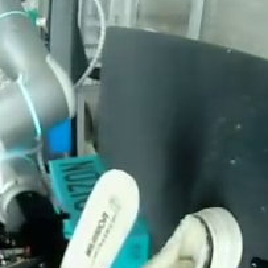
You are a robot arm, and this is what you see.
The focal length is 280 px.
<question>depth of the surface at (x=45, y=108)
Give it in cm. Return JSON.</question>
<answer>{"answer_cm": 41.1}</answer>
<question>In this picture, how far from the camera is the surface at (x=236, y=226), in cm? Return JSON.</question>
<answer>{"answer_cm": 29.2}</answer>
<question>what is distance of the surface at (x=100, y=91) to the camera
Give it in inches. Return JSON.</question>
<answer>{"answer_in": 31.2}</answer>
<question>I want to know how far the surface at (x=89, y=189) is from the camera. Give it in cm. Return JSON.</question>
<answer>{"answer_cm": 67.4}</answer>
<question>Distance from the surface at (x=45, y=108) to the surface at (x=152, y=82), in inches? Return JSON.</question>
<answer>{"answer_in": 7.4}</answer>
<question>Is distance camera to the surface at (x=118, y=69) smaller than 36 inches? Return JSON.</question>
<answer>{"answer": true}</answer>
